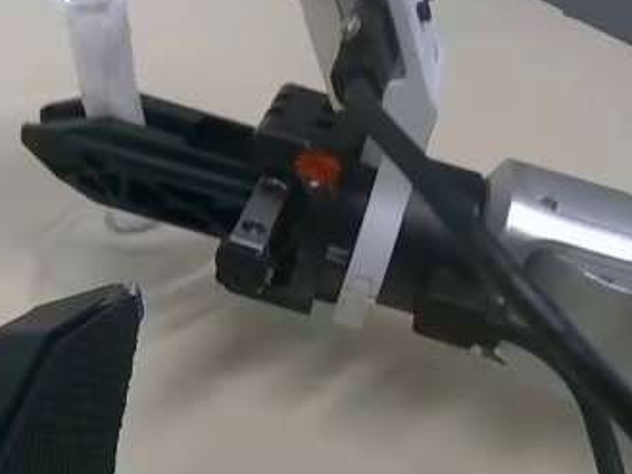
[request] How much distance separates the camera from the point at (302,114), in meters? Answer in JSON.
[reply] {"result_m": 0.226}
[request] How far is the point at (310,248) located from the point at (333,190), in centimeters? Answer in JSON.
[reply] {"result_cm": 1.8}
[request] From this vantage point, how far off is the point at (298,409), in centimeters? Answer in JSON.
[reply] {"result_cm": 23.4}
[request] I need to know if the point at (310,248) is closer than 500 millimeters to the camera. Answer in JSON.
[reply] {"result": true}
